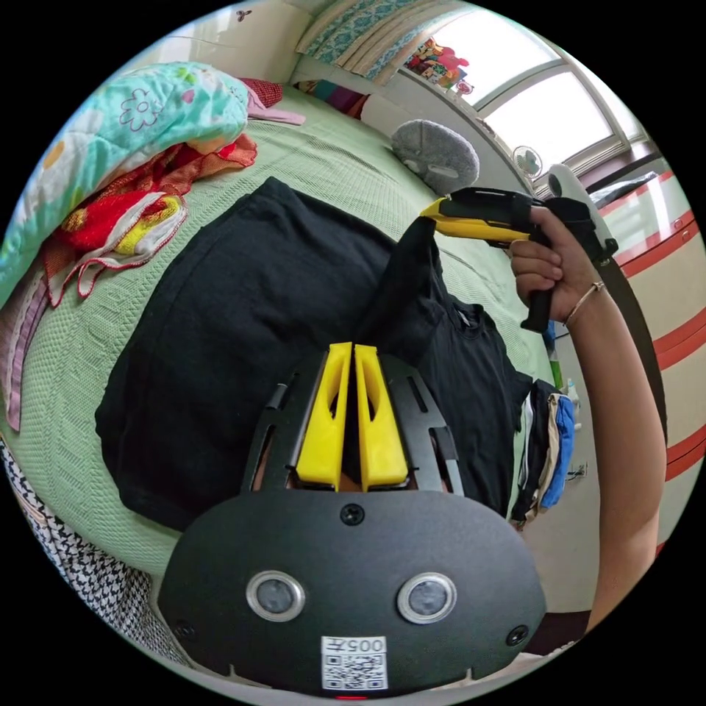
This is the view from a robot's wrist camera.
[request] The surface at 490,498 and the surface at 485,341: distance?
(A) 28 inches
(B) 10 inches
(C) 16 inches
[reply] (C) 16 inches
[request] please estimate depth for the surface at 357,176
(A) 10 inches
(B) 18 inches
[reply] (B) 18 inches
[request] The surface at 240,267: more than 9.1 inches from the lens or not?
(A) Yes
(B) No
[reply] (B) No
